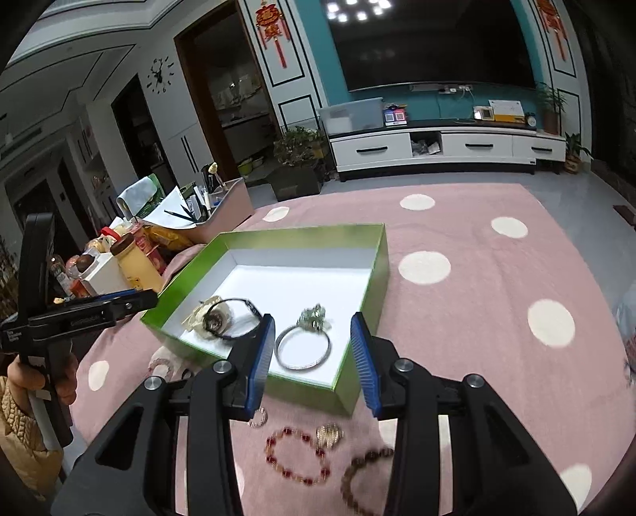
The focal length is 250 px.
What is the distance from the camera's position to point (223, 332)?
30.1 cm

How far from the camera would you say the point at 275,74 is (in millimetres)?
1671

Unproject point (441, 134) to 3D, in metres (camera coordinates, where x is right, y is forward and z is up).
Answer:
(0.890, 1.394, 0.868)

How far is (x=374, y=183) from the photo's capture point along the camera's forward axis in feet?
5.623

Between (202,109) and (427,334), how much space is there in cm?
286.0

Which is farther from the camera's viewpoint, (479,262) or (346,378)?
(479,262)

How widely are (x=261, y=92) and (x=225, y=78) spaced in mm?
781

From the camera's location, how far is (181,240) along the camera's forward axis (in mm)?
523

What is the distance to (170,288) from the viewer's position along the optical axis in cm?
30.4

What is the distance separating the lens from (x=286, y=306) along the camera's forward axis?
31.5 centimetres

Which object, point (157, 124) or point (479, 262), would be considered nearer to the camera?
point (479, 262)

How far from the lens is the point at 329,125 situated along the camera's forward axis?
1.625m

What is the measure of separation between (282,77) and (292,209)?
184.3cm

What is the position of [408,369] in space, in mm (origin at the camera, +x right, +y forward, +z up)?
(32, 72, -38)

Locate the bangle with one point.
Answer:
(302,366)

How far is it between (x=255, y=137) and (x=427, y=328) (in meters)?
3.720

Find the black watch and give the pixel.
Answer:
(239,337)

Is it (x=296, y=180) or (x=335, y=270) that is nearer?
(x=335, y=270)

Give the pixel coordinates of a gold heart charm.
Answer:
[330,432]

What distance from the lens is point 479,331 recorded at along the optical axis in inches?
7.99
